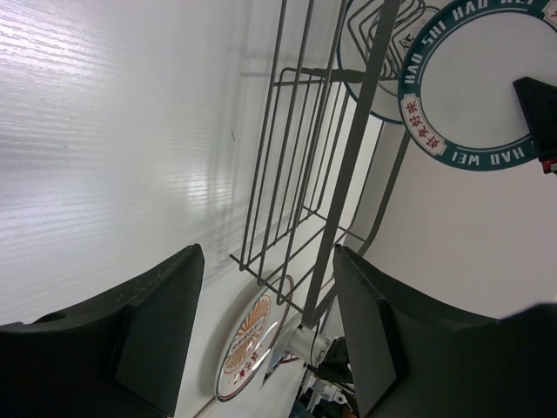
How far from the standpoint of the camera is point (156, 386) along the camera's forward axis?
0.09m

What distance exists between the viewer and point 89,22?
160 millimetres

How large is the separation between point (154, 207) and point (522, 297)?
1.03 m

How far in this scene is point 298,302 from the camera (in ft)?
2.33

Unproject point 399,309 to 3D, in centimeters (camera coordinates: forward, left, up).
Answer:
(7.5, -2.6, -2.2)

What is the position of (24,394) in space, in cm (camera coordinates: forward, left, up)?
(5.1, 3.9, -2.8)

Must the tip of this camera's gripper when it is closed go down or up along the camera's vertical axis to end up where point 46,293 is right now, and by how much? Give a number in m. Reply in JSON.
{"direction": "down", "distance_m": 0.030}

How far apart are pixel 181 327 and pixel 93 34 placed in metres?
0.14

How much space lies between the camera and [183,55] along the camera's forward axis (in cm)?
21.7

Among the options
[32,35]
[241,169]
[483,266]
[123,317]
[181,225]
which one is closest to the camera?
[123,317]

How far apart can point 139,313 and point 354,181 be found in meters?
0.70

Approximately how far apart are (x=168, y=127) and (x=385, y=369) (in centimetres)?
20.6

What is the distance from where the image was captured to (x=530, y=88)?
1.086ft

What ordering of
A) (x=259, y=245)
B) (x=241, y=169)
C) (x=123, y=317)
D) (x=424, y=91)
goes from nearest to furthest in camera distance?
1. (x=123, y=317)
2. (x=241, y=169)
3. (x=424, y=91)
4. (x=259, y=245)

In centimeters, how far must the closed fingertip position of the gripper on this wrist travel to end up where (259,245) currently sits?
28.7

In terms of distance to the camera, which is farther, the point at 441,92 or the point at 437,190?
the point at 437,190

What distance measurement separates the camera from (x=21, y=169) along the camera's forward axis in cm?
15.8

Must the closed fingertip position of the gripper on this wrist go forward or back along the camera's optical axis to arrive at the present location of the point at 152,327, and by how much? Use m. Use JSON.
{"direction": "back", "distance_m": 0.059}

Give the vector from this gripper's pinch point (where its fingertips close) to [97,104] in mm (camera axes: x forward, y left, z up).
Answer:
(29, 91, 73)

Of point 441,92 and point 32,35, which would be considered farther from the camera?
point 441,92

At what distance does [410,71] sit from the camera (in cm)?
36.4

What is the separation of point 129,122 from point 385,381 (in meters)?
0.19

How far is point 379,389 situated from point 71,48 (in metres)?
0.18

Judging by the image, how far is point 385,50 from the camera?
0.20 meters

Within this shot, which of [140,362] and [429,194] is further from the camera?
[429,194]

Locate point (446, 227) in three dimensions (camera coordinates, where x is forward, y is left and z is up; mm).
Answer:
(1002, -484, -54)

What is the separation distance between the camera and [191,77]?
9.07 inches
